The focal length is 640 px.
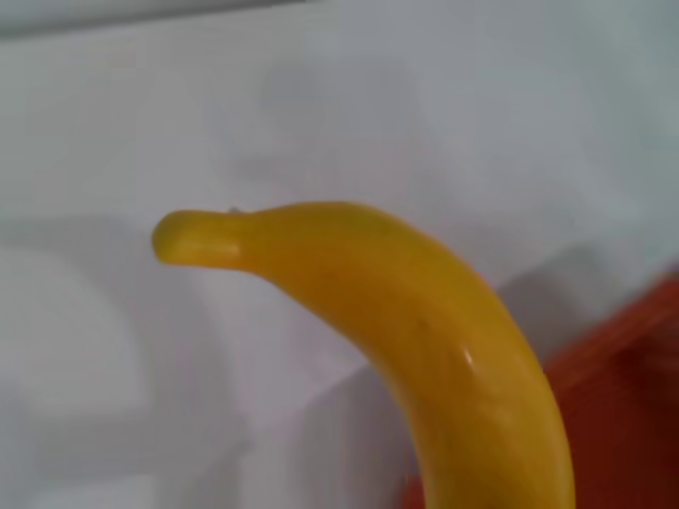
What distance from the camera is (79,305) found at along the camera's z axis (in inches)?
13.81

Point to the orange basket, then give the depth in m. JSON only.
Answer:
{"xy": [627, 392], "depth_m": 0.437}

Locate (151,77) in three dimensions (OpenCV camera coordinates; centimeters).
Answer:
(-11.4, -11.3, 41.1)

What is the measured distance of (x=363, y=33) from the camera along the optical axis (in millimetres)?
491

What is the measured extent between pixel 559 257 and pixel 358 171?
160mm

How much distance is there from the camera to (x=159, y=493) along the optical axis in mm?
336

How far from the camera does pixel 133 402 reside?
34.6cm

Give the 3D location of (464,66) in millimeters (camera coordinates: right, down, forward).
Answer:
(104, -152, 515)

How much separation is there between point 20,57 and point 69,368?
18.7 cm

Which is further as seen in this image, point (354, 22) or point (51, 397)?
point (354, 22)

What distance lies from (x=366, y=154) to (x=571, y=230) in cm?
16.4

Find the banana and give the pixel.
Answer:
[424,338]

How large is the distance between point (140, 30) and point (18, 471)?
0.886 ft

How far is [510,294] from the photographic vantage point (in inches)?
17.71

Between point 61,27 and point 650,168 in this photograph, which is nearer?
point 61,27

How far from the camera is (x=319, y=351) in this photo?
399 mm

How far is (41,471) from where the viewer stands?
31.9 centimetres

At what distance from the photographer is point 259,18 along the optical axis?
1.492 feet

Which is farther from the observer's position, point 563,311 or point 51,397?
point 563,311
